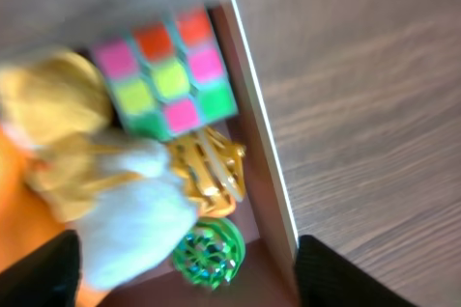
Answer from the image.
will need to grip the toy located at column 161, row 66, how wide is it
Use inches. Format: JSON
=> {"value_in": 2.2}
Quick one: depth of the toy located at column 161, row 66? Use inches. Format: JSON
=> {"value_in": 5.9}
